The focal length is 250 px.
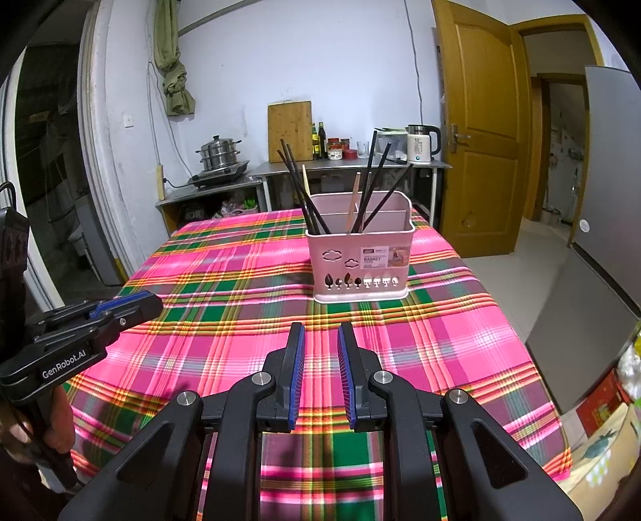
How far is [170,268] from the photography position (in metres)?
0.507

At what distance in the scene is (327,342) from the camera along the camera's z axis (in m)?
0.306

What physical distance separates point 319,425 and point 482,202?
1.814 metres

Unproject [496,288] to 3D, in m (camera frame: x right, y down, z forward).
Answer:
(1.210, 0.131, 1.361)

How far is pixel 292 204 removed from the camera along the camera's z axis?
1.698 m

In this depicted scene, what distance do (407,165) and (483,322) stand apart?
3.848 feet

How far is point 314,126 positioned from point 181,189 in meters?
1.028

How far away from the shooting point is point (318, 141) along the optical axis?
1.557 meters

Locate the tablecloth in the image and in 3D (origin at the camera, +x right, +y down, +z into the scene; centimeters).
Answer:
[224, 281], at (-18.0, 2.2, 44.9)

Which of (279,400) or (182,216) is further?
(182,216)

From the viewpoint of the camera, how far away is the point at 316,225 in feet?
1.133

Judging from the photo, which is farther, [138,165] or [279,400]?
[138,165]

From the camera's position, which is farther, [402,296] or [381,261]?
[402,296]

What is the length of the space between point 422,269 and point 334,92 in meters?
1.594

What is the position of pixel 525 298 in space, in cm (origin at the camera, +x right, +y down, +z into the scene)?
(140.8, 19.7, 123.5)

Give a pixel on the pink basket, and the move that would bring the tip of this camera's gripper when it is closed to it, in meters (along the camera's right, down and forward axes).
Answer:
(361, 257), offset (0.056, -0.053, 0.202)

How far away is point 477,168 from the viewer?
1.311 metres

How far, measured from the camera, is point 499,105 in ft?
3.440

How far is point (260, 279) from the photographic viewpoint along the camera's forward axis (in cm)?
44.1
